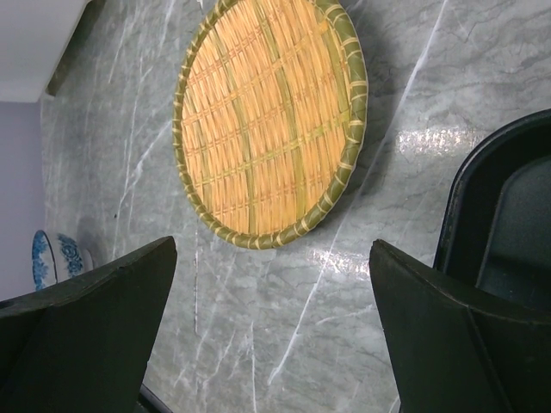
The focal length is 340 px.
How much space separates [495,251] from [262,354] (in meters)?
0.186

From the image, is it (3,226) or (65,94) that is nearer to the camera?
(65,94)

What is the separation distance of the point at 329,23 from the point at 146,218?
28.5 cm

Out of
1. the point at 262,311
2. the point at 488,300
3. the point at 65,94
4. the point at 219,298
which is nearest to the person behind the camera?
the point at 488,300

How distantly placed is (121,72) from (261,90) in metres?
0.248

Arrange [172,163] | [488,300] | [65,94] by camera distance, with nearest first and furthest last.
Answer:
[488,300]
[172,163]
[65,94]

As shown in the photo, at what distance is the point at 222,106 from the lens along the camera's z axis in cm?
26.1

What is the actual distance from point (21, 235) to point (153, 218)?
0.464 m

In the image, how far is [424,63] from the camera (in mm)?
172

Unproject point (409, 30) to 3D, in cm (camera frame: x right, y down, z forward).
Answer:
(6.7, -9.2, 17.6)

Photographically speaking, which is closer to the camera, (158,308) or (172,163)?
(158,308)

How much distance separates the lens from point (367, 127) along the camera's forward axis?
19.5 centimetres

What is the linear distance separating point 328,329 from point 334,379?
0.109ft

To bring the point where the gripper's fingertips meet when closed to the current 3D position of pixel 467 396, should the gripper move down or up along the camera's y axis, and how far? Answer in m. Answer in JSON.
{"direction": "down", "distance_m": 0.023}

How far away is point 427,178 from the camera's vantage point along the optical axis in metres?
0.175

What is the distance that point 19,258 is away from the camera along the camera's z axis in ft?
2.138

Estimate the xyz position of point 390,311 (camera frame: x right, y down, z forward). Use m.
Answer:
(0.038, 0.038, 0.120)

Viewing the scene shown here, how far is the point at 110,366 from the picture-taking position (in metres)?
0.095

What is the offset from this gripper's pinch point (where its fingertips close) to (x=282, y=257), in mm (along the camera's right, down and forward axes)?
(6, 20, 96)

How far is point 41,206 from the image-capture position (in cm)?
66.1

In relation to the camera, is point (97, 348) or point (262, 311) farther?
point (262, 311)

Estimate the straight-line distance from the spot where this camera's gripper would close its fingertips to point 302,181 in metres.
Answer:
0.072

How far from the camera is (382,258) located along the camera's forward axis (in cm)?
13.0

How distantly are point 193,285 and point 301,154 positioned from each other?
7.22 inches

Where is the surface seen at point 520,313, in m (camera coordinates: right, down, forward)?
(0.049, 0.022, 0.069)

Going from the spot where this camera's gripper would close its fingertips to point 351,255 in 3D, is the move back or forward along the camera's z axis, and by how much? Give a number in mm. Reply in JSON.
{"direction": "forward", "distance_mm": 58}

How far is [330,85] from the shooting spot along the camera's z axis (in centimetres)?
19.2
